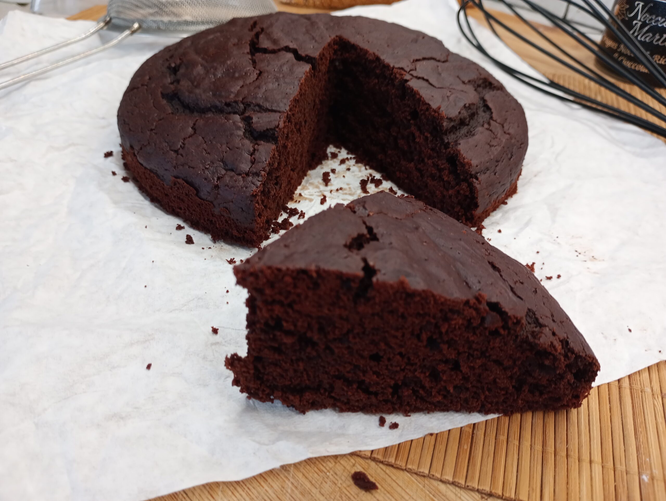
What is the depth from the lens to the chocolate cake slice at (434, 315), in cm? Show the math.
Edge pixels: (226, 357), (598, 366)
Physical size parallel to the image plane ≈ 12.8 cm
Size in the image = √((598 − 226)² + (366 − 357)²) = 372 px
Focal length ≈ 540 px
Distance = focal length × physical size / size in the image = 540 × 12.8 / 372 = 18.6 cm
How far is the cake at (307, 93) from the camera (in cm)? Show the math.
Edge pixels: (122, 147), (524, 111)
Physical size parallel to the image plane ≈ 22.0 cm
Size in the image = √((524 − 122)² + (147 − 111)²) = 404 px
Distance = focal length × physical size / size in the image = 540 × 22.0 / 404 = 29.4 cm
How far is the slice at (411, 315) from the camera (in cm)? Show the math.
Edge pixels: (226, 357), (600, 366)
Physical size parallel to the image plane ≈ 12.8 cm
Size in the image = √((600 − 226)² + (366 − 357)²) = 374 px
Distance = focal length × physical size / size in the image = 540 × 12.8 / 374 = 18.5 cm
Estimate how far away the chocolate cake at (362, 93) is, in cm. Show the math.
Edge pixels: (122, 142), (522, 106)
Physical size parallel to the image plane ≈ 21.9 cm
Size in the image = √((522 − 122)² + (142 − 106)²) = 402 px
Distance = focal length × physical size / size in the image = 540 × 21.9 / 402 = 29.4 cm
